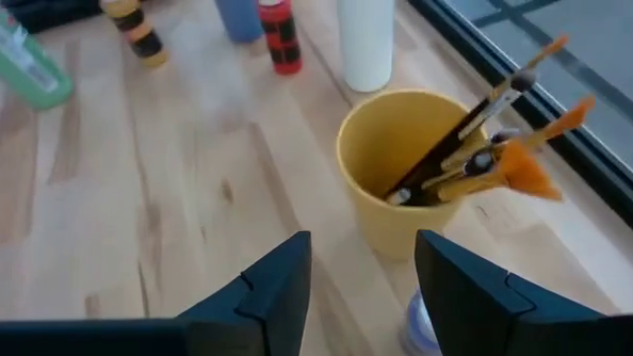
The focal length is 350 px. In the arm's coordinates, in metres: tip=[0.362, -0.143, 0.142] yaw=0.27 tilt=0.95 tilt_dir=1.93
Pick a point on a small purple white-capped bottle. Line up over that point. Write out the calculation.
Small purple white-capped bottle: pixel (418, 326)
Spot straight below the gripper: (381, 340)
Error right in the image ~ 0.018 m
Error up in the image ~ -0.009 m (as if seen from straight overhead; perspective puts the point's pixel above the landing spot)
Image right, in the arm's axes = (cos(yaw), sin(yaw)) = (cos(0.27), sin(0.27)) = (0.964, 0.267)
Image up, in the arm's axes = (-sin(yaw), cos(yaw)) = (-0.267, 0.964)
Move = error right * image right + error up * image up = 0.018 * (0.964, 0.267) + (-0.009) * (-0.267, 0.964) = (0.020, -0.004) m
Goal = tip + move = (0.362, -0.143) + (0.020, -0.004) = (0.382, -0.147) m
Distance to move = sqrt(0.020**2 + (-0.004)**2) = 0.02040 m
Already lined up (within 0.02 m)? 0.02040 >= 0.02, so no
